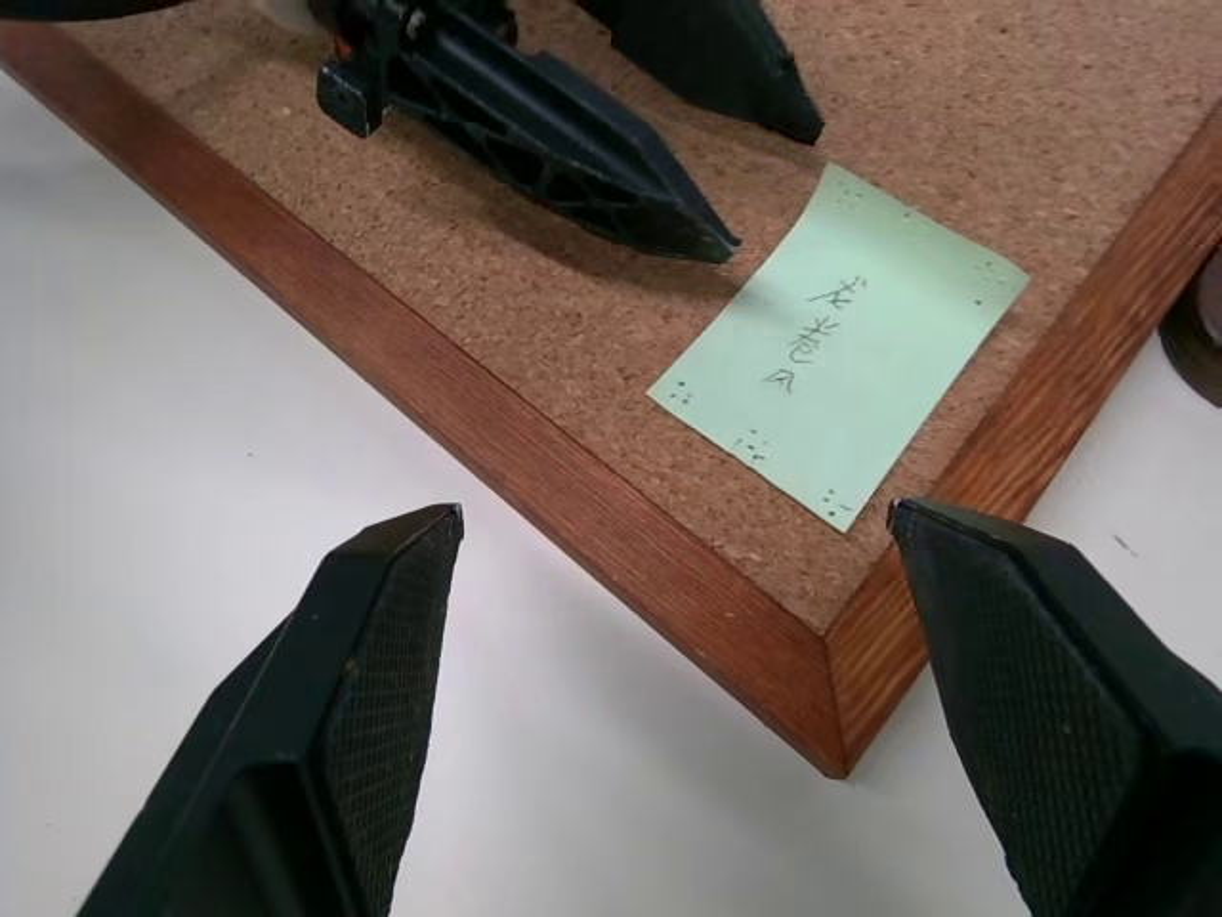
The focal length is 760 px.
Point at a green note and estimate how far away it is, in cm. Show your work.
Pixel: (821, 371)
Endpoints: (755, 275), (934, 405)
Size in the image = √((934 − 755)² + (405 − 275)²) = 221 px
Physical size ≈ 4.9 cm
Depth = focal length × physical size / size in the image = 760 × 4.9 / 221 = 16.9 cm
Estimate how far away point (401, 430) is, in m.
0.18
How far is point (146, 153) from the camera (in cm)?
19.5
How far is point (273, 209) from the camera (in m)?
0.18
